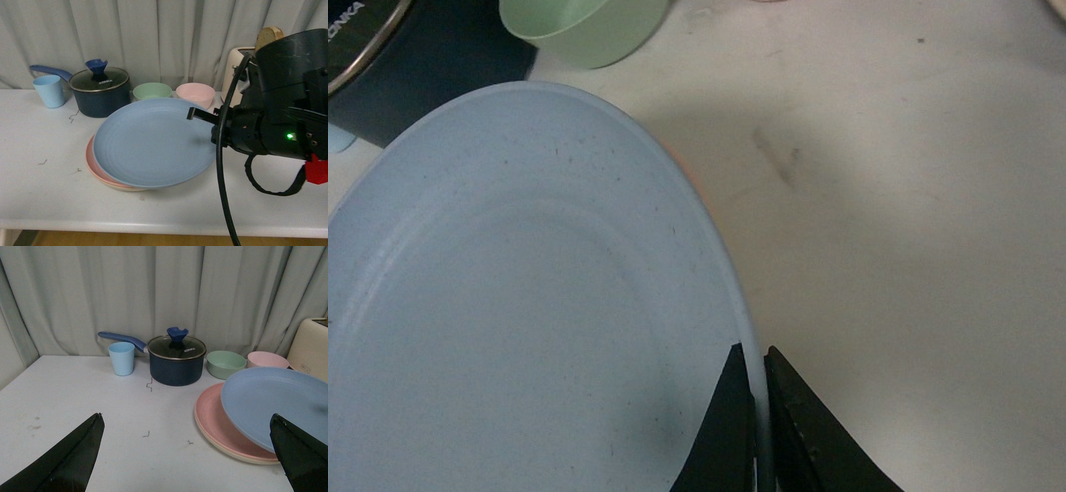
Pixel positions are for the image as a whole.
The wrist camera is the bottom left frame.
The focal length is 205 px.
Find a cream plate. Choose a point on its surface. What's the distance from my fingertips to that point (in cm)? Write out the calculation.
Where the fingertips would meet: pixel (181, 415), depth ≈ 10.2 cm
Cream plate: pixel (240, 455), depth ≈ 35.5 cm
Forward = object depth − fingertip depth = 35.5 − 10.2 = 25.3 cm
Right of the fingertips ≈ 12.5 cm
Down from the fingertips ≈ 12.4 cm
Total distance = √(forward² + right² + down²) = √(25.3² + 12.5² + 12.4²) = 30.8 cm
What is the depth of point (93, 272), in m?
0.553
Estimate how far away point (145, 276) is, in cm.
55.1
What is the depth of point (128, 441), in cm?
40.5
